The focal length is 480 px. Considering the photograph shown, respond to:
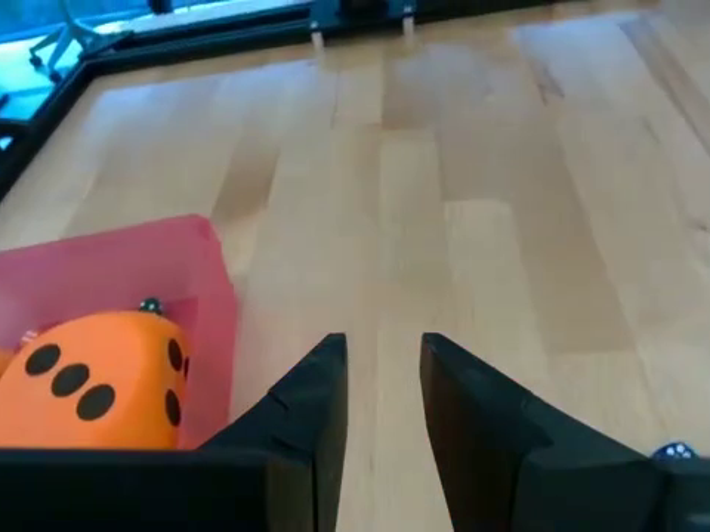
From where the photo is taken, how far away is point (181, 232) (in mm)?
306

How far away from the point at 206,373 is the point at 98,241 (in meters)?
0.13

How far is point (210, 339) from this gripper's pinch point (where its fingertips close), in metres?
0.19

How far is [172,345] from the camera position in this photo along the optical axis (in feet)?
0.79

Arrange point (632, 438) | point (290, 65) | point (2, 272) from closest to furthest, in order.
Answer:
point (632, 438), point (2, 272), point (290, 65)

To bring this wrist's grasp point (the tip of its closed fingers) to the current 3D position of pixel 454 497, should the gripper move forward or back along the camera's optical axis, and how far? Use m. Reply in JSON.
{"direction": "back", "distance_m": 0.026}

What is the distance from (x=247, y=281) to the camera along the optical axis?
0.36 metres

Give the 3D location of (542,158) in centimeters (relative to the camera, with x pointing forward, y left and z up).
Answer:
(40.5, -15.5, 8.9)

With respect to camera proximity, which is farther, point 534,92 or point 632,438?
point 534,92

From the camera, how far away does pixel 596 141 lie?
410mm

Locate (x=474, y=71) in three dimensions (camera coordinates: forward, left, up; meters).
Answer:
(0.504, -0.123, 0.202)

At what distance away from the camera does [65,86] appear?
23.80 inches

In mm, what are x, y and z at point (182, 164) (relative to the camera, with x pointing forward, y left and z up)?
(467, 171, 100)

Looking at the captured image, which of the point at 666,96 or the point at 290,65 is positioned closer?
the point at 666,96

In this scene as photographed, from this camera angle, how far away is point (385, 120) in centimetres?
46.9

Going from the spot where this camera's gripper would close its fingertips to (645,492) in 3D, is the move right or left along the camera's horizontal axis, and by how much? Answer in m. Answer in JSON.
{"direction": "right", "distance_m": 0.018}

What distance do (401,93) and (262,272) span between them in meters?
0.26

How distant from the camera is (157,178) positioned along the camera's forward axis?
1.501 ft

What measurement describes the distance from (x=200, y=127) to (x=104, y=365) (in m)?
0.35

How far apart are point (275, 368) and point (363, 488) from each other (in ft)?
0.30

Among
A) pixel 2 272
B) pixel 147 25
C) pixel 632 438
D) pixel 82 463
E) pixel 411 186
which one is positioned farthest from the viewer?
pixel 147 25

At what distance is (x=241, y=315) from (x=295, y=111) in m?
0.26

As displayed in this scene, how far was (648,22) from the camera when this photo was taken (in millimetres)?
518

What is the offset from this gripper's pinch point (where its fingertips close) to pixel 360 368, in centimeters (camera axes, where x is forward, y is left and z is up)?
(19.1, 0.2, -4.5)

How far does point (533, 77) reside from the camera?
19.02 inches

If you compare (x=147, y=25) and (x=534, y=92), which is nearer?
(x=534, y=92)

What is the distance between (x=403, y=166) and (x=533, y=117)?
13.1 cm
